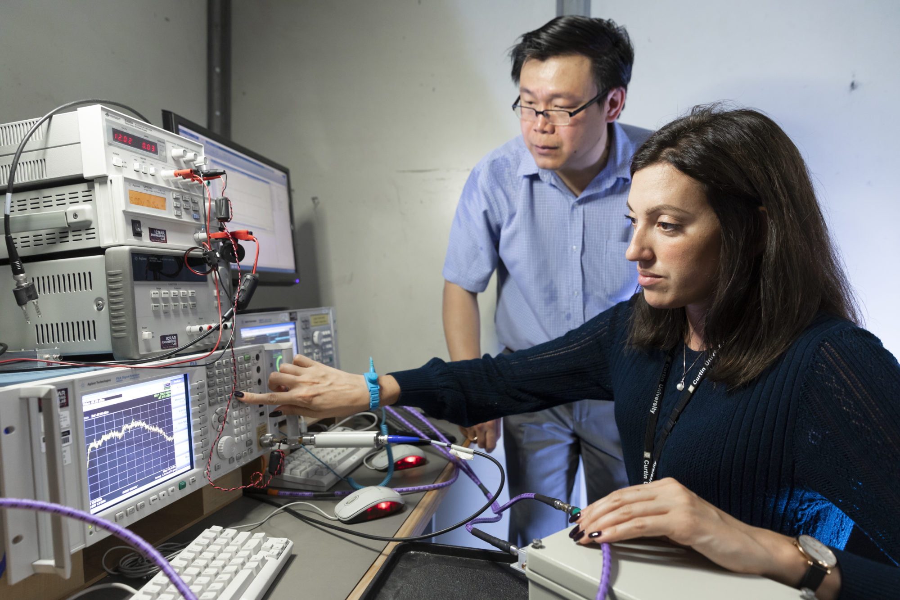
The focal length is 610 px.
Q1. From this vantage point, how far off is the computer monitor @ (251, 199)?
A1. about 129.2 centimeters

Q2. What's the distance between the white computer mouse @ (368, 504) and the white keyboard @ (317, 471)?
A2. about 15.8 centimeters

